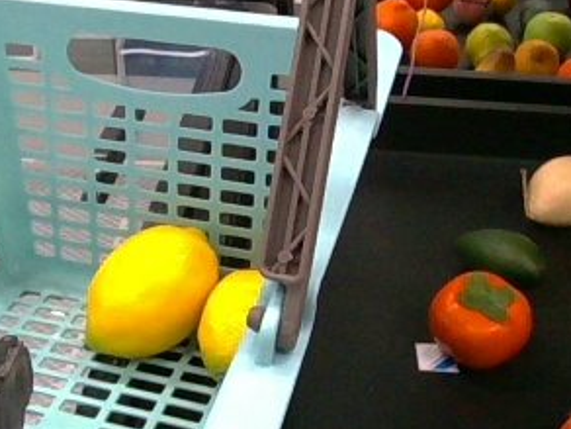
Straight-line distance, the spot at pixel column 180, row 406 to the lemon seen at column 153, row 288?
about 2.6 inches

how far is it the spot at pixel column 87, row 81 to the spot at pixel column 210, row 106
about 3.0 inches

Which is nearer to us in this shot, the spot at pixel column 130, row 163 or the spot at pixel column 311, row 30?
the spot at pixel column 311, row 30

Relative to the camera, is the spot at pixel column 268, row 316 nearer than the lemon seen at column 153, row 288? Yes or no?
yes

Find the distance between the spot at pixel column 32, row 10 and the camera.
about 17.5 inches

